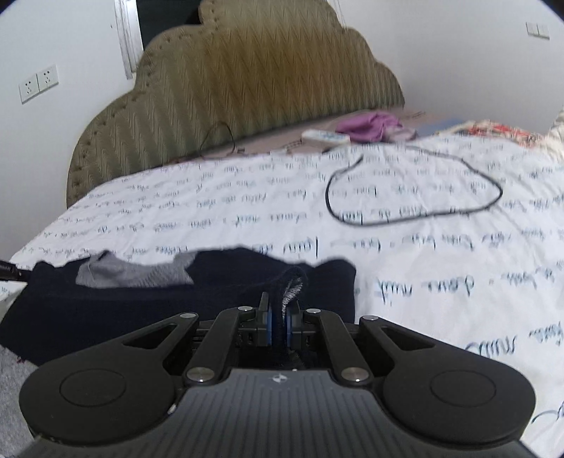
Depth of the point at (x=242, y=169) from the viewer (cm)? It's roughly 52.3 cm from the lens.
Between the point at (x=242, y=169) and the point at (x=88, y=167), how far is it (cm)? The distance is about 66.7 cm.
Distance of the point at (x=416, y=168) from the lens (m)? Looks like 0.409 m.
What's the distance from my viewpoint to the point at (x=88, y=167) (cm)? Its depth is about 74.7 cm.
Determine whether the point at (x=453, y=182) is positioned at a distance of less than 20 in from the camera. yep
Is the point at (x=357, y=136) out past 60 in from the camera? nope
